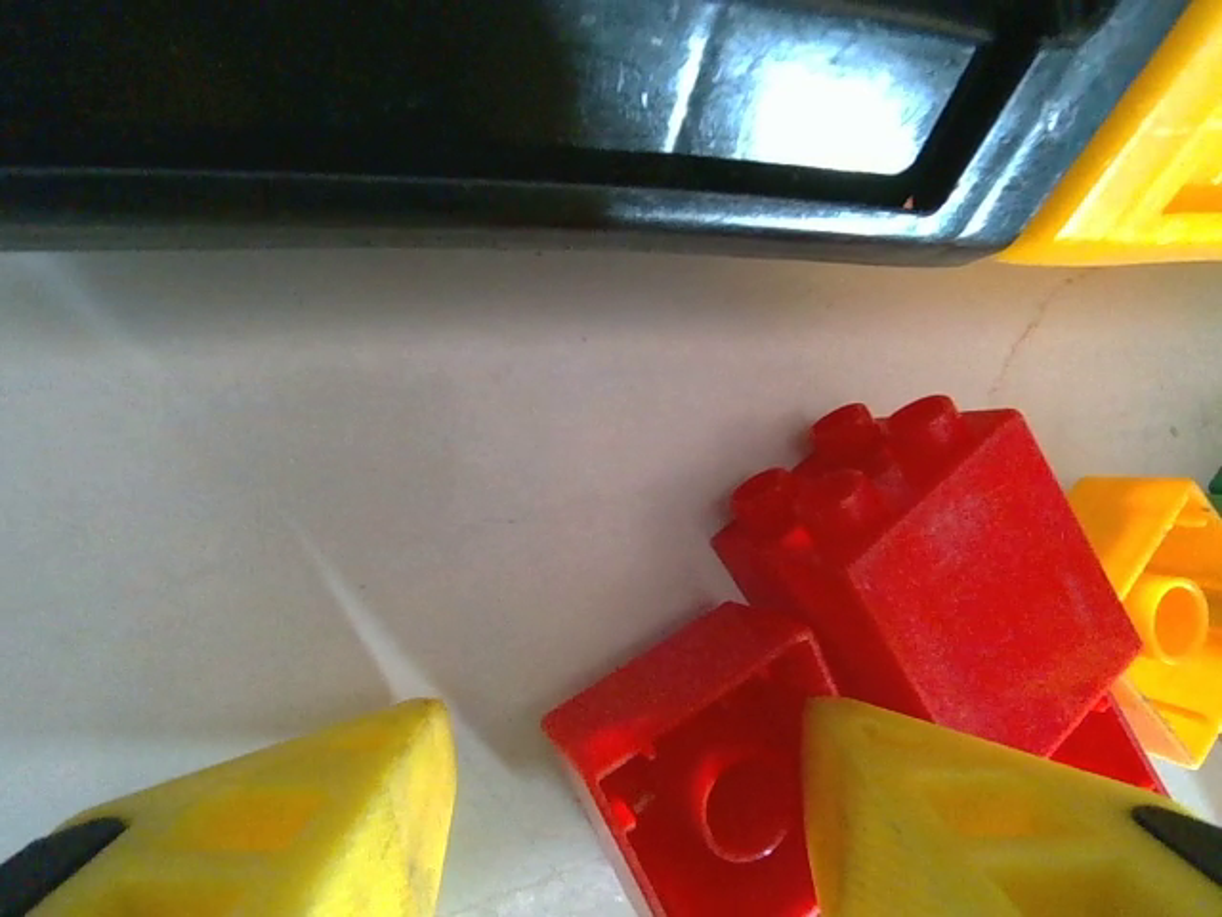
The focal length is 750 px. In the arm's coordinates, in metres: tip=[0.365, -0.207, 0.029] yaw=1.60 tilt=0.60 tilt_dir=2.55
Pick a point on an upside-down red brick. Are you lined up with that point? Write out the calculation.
Upside-down red brick: at (699, 767)
Spot straight below the gripper: (624, 736)
Gap right in the image ≈ 0.005 m
Gap up in the image ≈ -0.001 m
Image right, in the arm's axes = (cos(yaw), sin(yaw)) = (cos(1.60), sin(1.60)) = (-0.029, 1.000)
Image up, in the arm's axes = (-sin(yaw), cos(yaw)) = (-1.000, -0.029)
Move = gap right × image right + gap up × image up = 0.005 × (-0.029, 1.000) + (-0.001) × (-1.000, -0.029) = (0.001, 0.005) m
Goal = tip + move = (0.365, -0.207) + (0.001, 0.005) = (0.366, -0.202) m
Length of the move = √(0.001² + 0.005²) = 0.005 m
Lined up (within 0.02 m)? 0.005 < 0.02, so yes
